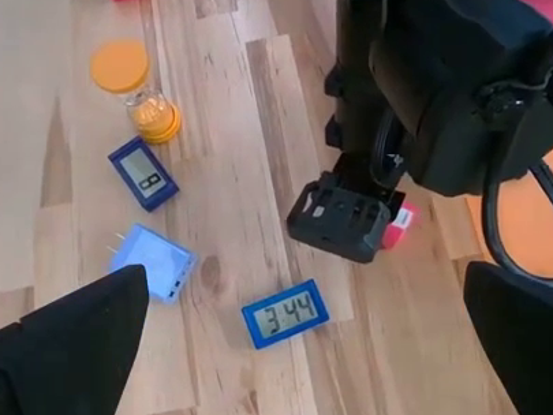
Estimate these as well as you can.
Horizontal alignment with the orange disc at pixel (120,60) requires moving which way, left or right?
left
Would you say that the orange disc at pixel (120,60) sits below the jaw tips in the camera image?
no
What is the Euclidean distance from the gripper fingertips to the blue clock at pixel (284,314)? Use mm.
250 mm
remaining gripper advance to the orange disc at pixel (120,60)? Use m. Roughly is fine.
0.25 m
